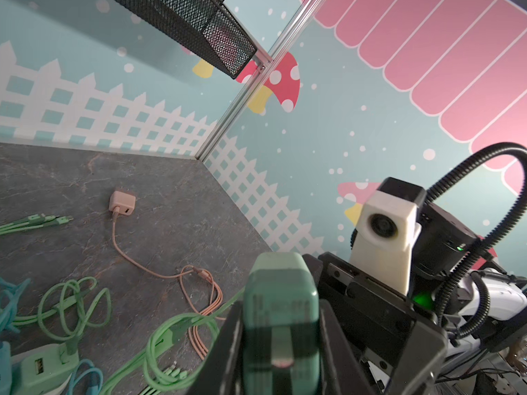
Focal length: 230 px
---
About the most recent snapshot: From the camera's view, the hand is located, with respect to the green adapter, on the right.
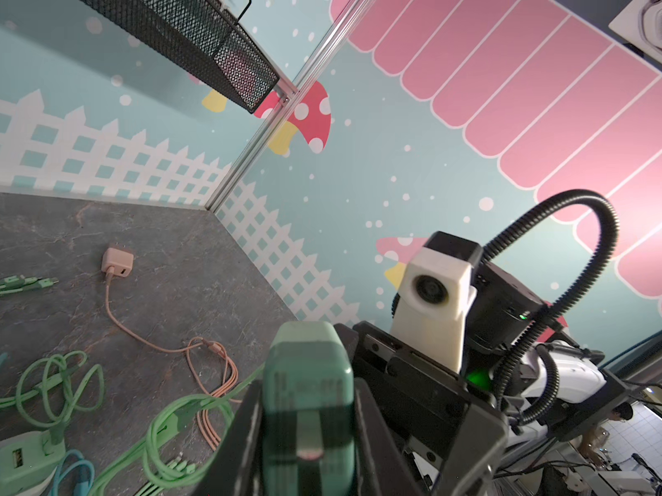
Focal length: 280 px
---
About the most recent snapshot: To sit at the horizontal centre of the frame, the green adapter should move right.
